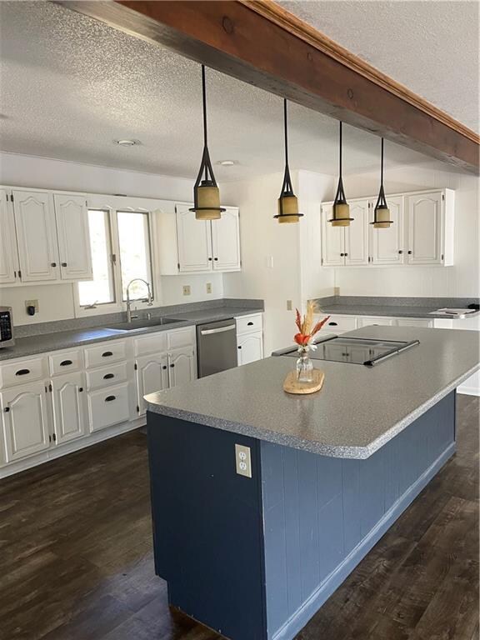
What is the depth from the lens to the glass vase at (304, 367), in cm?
220.3
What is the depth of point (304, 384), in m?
2.18
